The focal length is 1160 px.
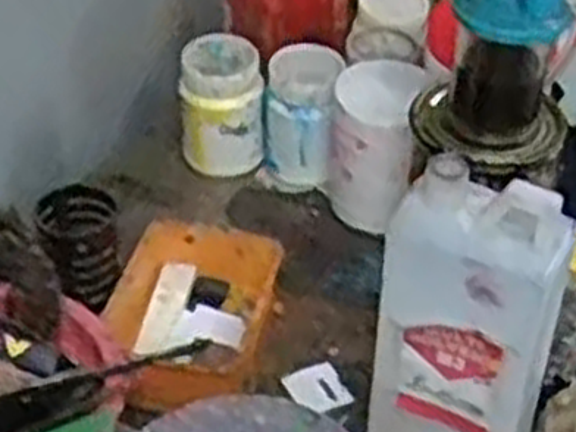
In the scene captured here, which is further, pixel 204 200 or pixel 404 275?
pixel 204 200

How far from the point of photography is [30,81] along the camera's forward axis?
1.042 metres

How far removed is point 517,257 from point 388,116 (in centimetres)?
26.5

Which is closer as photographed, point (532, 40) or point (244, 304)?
point (532, 40)

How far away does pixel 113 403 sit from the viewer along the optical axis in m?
0.625

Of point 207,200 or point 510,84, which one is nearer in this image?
point 510,84

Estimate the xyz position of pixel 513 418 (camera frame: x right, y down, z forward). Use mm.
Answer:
(131, 118, 667)

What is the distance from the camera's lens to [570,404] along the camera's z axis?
724 millimetres

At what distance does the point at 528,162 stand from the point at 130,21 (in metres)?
0.471

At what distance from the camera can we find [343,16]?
3.139 ft

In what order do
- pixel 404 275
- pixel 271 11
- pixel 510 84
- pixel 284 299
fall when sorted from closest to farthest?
pixel 404 275, pixel 510 84, pixel 284 299, pixel 271 11

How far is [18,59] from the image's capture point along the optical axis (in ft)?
3.377

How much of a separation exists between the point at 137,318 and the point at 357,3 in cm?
35.0

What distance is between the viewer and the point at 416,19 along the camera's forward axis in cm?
97.4

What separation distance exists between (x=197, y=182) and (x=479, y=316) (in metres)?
0.390

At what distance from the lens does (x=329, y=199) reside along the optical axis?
93.4 cm

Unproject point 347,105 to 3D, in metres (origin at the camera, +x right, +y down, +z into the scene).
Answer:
(0.044, -0.082, 0.851)

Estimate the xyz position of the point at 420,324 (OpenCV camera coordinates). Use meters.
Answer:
(0.075, 0.061, 0.654)

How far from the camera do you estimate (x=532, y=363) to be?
25.15 inches

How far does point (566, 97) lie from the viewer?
94.1 centimetres

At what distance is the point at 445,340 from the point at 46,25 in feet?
1.745

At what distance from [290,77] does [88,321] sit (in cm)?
30.9

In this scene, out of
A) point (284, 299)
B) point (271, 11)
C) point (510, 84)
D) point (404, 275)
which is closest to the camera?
point (404, 275)
